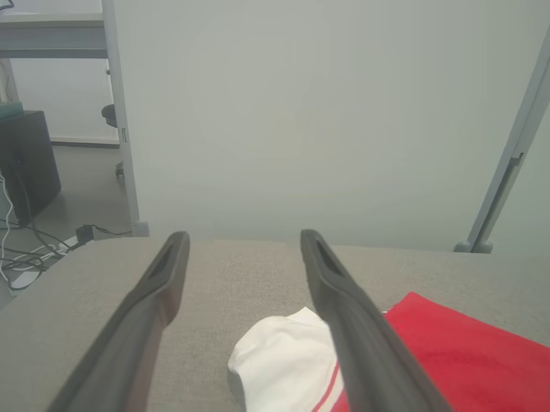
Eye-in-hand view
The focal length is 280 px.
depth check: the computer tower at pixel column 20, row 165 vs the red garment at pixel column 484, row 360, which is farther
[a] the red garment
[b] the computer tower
[b] the computer tower

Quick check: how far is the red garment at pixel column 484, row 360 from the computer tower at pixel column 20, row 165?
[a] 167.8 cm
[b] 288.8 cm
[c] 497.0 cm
[a] 167.8 cm

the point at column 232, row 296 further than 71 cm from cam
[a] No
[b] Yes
[a] No

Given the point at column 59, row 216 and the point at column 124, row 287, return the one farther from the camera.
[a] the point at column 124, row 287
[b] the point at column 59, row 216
[b] the point at column 59, row 216

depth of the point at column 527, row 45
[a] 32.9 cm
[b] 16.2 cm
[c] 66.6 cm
[c] 66.6 cm

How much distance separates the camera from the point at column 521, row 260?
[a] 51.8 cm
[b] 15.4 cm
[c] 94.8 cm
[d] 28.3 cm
[a] 51.8 cm

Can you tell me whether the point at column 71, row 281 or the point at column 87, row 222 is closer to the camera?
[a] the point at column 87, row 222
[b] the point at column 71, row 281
[b] the point at column 71, row 281

